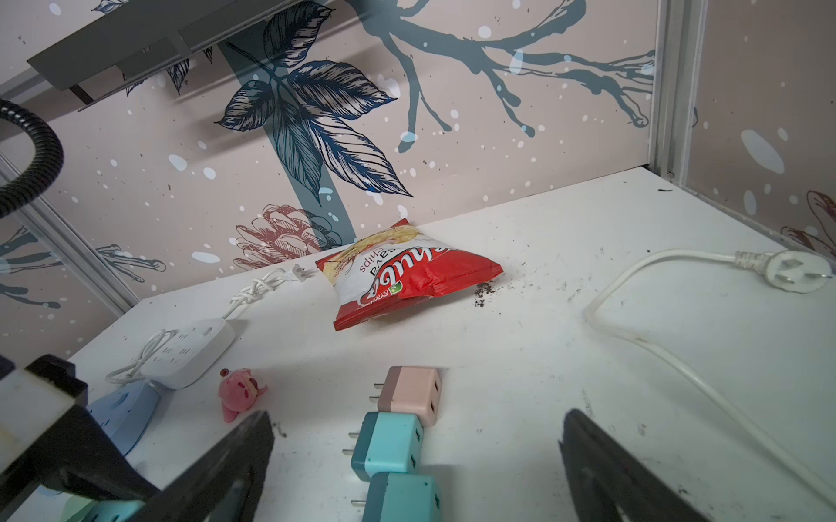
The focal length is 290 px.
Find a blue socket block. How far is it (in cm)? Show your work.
Position in the image: (387, 450)
Edges: (356, 445), (421, 449)
Size in the image = sqrt((421 - 356)**2 + (449 - 445)**2) = 65 px
True size ~ 4.9 cm
Distance from the camera = focal length * true size / size in the image = 290 * 4.9 / 65 = 21.9 cm
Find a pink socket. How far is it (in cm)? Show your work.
Position in the image: (410, 392)
Edges: (385, 381), (438, 401)
Size in the image = sqrt((438 - 385)**2 + (401 - 381)**2) = 57 px
True size ~ 4.9 cm
Distance from the camera = focal length * true size / size in the image = 290 * 4.9 / 57 = 24.9 cm
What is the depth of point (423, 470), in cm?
21.9
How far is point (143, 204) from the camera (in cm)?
62.9
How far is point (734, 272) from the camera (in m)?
0.270
